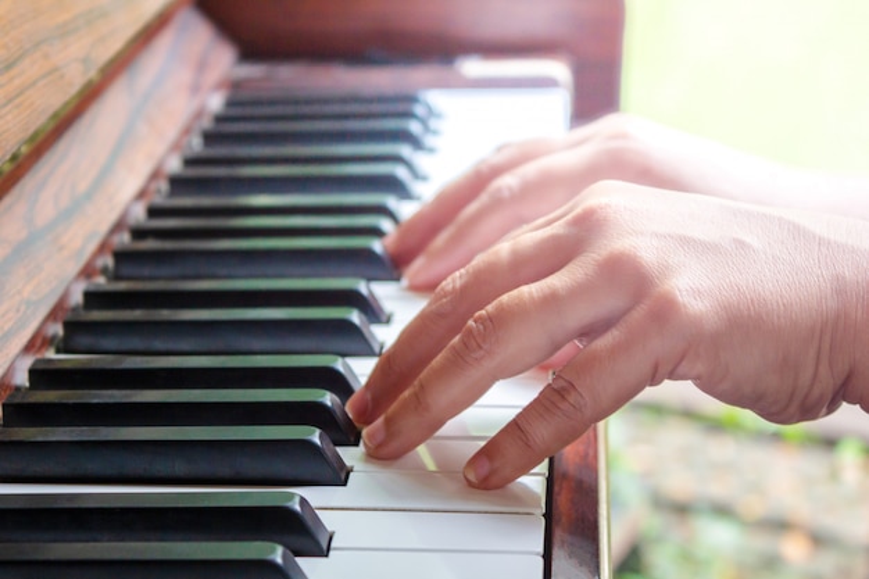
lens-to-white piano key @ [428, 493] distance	0.419 metres.
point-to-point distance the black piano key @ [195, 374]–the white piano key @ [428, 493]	0.084 metres.
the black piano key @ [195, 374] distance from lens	0.465 metres.
